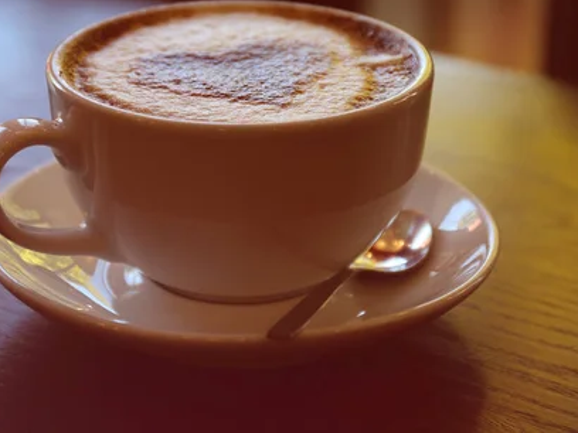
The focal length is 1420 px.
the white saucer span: 13.3 cm
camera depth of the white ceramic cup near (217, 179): 35.9 cm
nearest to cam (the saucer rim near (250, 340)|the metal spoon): the saucer rim
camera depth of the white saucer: 38.0 cm
